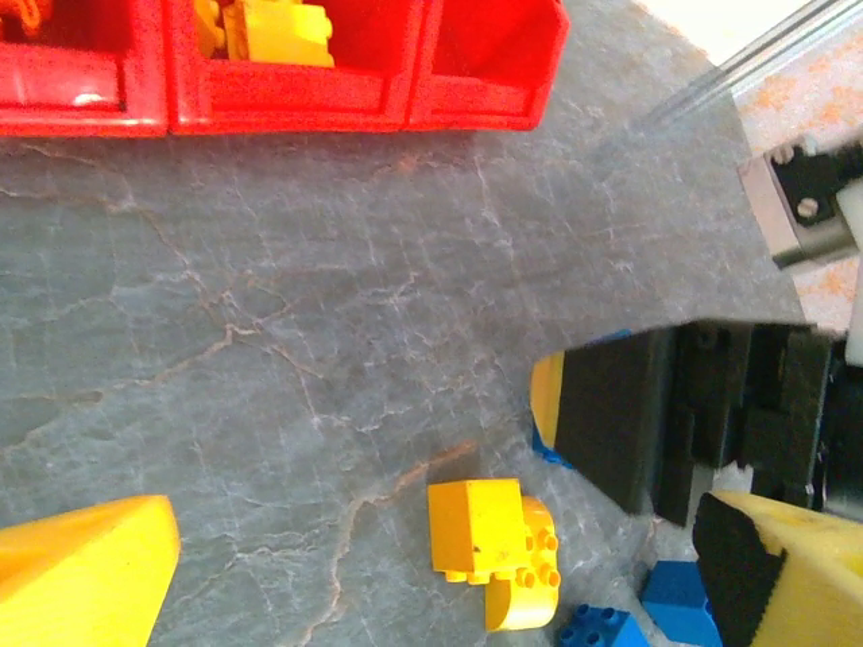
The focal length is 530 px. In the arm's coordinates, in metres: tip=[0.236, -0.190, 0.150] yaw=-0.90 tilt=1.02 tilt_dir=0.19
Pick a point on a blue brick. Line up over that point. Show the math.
Blue brick: at (595, 627)
Where the gripper would land: (210, 536)
Error right in the image ≈ 0.190 m
Error up in the image ≈ -0.041 m
Image right, in the arm's axes = (cos(yaw), sin(yaw)) = (cos(-0.90), sin(-0.90)) = (0.622, -0.783)
Image up, in the arm's axes = (-sin(yaw), cos(yaw)) = (0.783, 0.622)
Move = error right * image right + error up * image up = 0.190 * (0.622, -0.783) + (-0.041) * (0.783, 0.622) = (0.086, -0.174) m
Goal = tip + move = (0.236, -0.190) + (0.086, -0.174) = (0.322, -0.364) m
Length of the move = sqrt(0.086^2 + (-0.174)^2) = 0.194 m
Lined up before moving (within 0.02 m)? 0.194 >= 0.02, so no
